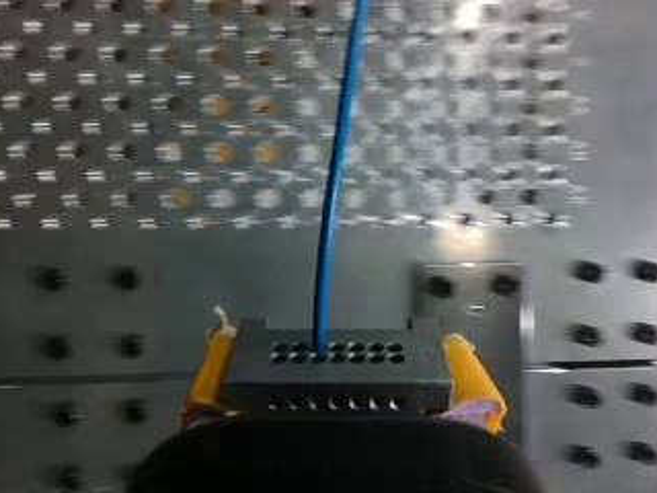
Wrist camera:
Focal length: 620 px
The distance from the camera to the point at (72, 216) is 10.4 in.
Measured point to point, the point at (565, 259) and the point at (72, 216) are 8.7 in apart.
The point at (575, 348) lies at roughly 11.6 in from the camera.
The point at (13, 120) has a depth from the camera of 10.2 in.
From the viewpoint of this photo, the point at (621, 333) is 11.6 in away.
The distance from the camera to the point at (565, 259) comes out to 11.4 in.
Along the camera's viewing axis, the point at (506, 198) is 11.2 in out.
